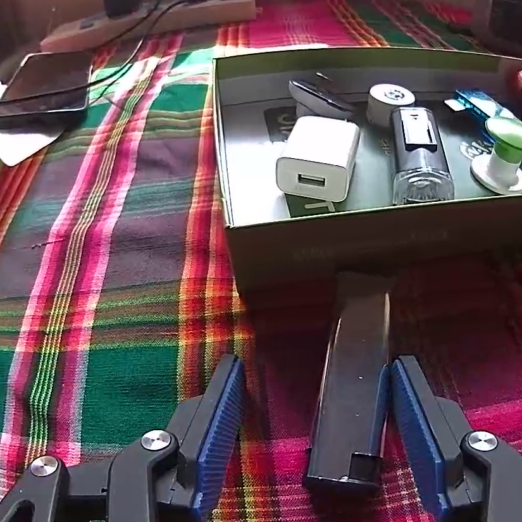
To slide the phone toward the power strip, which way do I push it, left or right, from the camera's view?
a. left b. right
b.
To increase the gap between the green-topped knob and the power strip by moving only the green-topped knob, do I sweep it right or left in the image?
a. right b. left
a.
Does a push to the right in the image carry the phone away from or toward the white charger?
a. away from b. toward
b.
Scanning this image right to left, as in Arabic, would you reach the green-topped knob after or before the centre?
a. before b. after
a.
